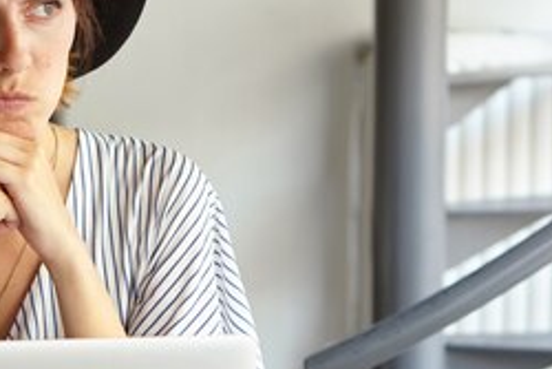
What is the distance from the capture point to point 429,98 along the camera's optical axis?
3592 millimetres

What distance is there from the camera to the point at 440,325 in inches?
119

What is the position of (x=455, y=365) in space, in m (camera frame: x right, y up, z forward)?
(0.38, -0.39, 3.90)

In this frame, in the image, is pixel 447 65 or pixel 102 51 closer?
pixel 102 51

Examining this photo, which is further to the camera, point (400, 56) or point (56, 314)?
point (400, 56)

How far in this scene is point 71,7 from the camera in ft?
6.47

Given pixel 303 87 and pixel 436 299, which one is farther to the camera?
pixel 303 87

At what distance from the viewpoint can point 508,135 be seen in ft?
13.2

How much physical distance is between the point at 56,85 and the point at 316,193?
7.63 ft

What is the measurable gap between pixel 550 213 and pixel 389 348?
87cm

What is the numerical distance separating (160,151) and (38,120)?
0.23 m

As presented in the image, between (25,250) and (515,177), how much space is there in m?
2.17

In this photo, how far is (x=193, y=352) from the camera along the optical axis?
4.45 feet

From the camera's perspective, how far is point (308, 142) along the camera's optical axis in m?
4.23

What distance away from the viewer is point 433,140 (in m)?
3.61

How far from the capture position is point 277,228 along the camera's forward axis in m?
4.25

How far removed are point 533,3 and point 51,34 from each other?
94.5 inches

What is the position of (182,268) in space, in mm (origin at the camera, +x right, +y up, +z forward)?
(-104, -93, 2028)

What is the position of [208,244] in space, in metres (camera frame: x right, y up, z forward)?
(-0.08, -0.07, 2.07)

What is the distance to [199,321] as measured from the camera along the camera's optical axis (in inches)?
78.8

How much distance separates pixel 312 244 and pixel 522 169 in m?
0.54

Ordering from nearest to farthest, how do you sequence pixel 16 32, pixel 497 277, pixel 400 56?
pixel 16 32 < pixel 497 277 < pixel 400 56

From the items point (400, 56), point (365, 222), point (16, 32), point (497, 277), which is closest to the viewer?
point (16, 32)
